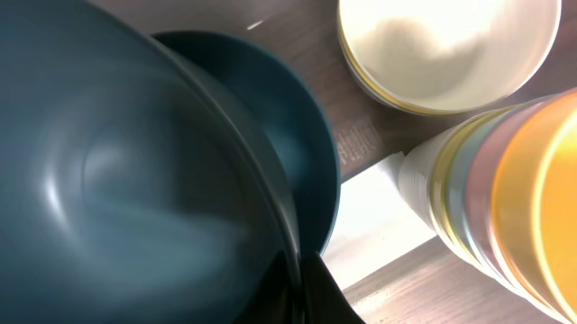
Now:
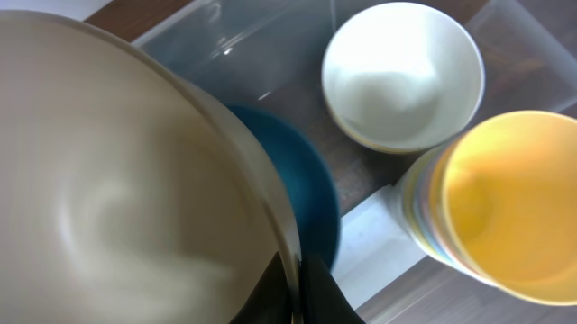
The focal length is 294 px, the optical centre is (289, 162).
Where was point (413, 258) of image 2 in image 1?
[416, 239]
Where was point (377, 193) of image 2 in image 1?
[384, 161]
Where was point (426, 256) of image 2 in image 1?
[435, 238]
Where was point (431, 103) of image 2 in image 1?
[471, 54]
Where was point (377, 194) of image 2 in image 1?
[384, 162]
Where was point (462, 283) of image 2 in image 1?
[466, 270]
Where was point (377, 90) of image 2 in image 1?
[404, 30]
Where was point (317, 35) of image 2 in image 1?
out of view
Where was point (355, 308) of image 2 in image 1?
[343, 287]
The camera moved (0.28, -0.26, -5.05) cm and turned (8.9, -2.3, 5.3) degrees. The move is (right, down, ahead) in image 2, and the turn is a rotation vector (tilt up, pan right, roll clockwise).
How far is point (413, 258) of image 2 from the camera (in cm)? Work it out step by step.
Match in image 1: (416, 239)
Lens distortion: small
Without the rotation = (416, 239) rotated by (-8.9, 2.3, -5.3) degrees = (447, 278)
Shift in x = 447 - 413 = 34 px
Pixels from centre = 447 - 289 = 158 px
Depth = (focal length * move right - pixels from centre * move ahead) / shift = (294 * 0.28 - 158 * (-5.05)) / 34 = (82.32 - (-797.9)) / 34 = 880.22 / 34 = 25.9 cm
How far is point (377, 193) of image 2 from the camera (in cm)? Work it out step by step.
Match in image 1: (384, 161)
Lens distortion: small
Without the rotation = (384, 161) rotated by (-8.9, 2.3, -5.3) degrees = (400, 198)
Shift in x = 400 - 377 = 23 px
Pixels from centre = 400 - 289 = 111 px
Depth = (focal length * move right - pixels from centre * move ahead) / shift = (294 * 0.28 - 111 * (-5.05)) / 23 = (82.32 - (-560.55)) / 23 = 642.87 / 23 = 28.0 cm
